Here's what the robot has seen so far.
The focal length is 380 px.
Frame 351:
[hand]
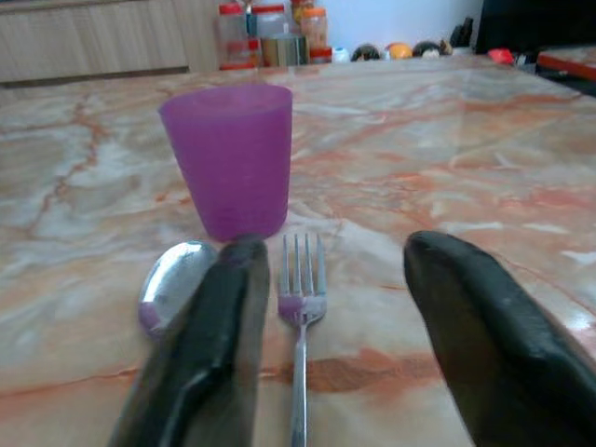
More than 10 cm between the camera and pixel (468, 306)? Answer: No.
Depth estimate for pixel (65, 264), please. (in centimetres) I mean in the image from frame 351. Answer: Approximately 22.4 cm.
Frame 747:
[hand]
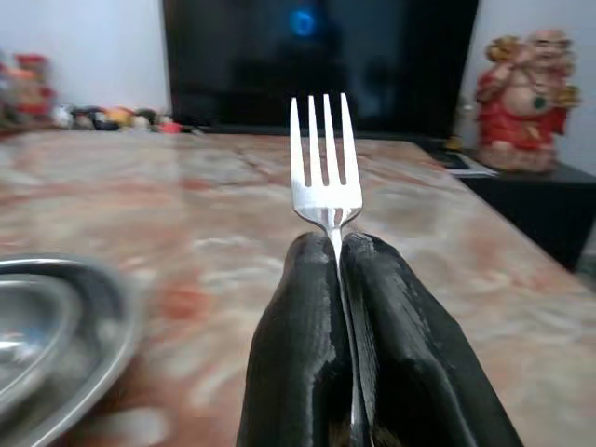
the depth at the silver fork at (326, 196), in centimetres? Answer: Approximately 12.4 cm.
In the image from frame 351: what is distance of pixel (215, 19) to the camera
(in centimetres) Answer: Approximately 107.7 cm.
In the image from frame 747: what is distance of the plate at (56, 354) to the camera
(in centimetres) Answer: Approximately 17.9 cm.
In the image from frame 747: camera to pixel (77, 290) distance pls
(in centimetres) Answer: Approximately 22.6 cm.
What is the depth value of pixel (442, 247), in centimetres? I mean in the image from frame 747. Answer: Approximately 38.4 cm.
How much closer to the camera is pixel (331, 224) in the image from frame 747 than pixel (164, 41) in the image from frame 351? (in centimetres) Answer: 77.1 cm.
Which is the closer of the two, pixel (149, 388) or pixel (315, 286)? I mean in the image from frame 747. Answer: Pixel (315, 286).
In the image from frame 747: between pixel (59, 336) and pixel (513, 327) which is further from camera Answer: Pixel (513, 327).
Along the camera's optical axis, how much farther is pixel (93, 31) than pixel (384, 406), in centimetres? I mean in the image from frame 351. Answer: Approximately 75.4 cm.
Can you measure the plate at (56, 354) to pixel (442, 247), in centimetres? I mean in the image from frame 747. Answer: Approximately 33.8 cm.
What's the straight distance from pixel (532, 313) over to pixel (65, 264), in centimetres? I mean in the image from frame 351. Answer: Approximately 24.1 cm.
